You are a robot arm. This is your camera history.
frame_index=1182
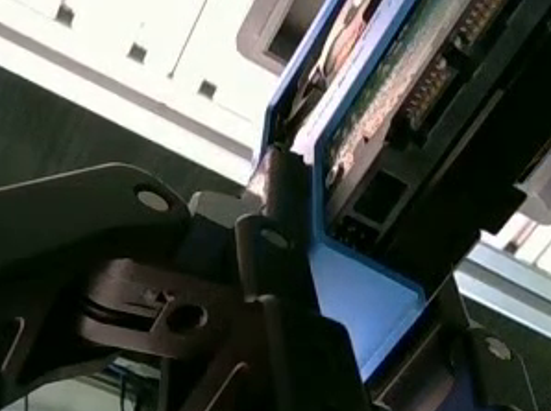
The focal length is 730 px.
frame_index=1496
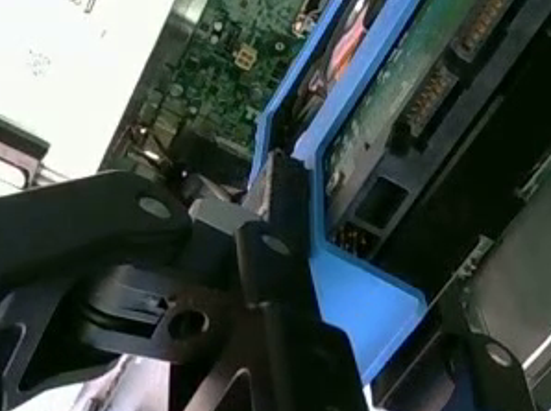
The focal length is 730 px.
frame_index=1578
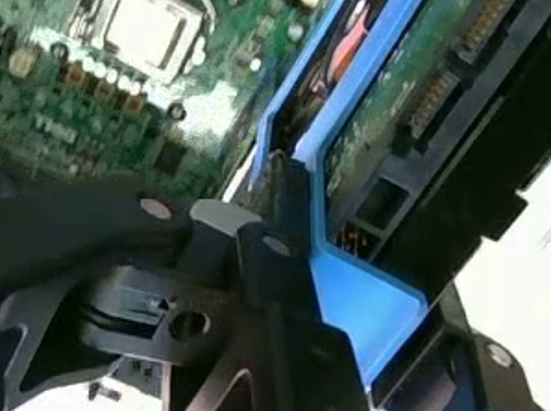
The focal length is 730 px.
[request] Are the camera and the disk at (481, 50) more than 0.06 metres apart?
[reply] yes
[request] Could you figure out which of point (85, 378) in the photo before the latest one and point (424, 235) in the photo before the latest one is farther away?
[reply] point (424, 235) in the photo before the latest one
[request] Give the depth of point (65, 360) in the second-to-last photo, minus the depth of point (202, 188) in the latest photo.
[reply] -0.37 metres
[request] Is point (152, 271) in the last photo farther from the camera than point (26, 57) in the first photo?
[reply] no
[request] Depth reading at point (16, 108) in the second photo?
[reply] ~0.33 metres
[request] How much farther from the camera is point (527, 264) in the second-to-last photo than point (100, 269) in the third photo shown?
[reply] 0.34 metres
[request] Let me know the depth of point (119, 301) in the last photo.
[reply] ~0.10 metres
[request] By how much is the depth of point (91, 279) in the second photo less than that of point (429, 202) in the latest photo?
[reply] 0.03 metres
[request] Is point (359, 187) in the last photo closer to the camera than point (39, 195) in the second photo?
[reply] no
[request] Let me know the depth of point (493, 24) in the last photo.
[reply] ~0.12 metres
